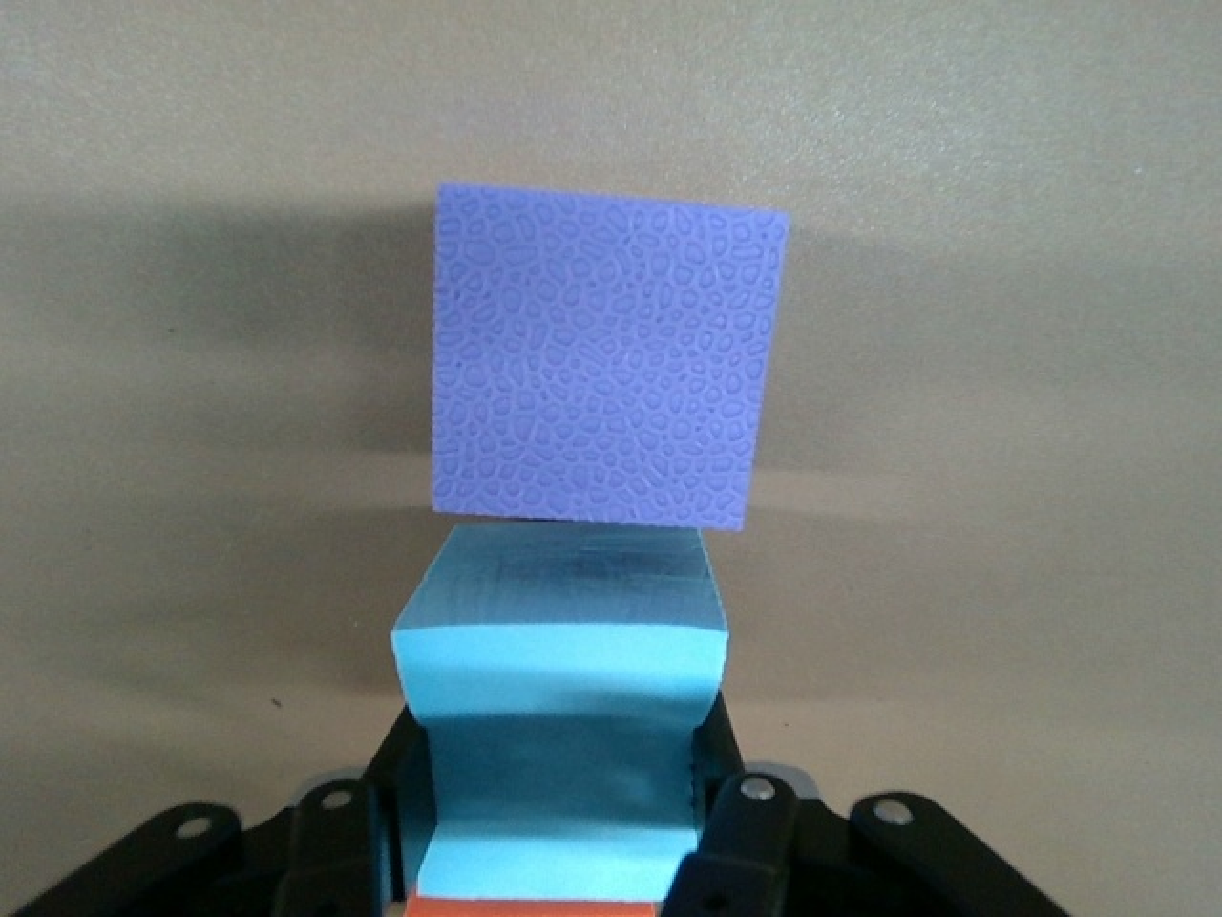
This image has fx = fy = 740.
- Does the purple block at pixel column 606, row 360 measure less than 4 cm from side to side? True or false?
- false
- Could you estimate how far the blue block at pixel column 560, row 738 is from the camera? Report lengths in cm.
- 13.3 cm
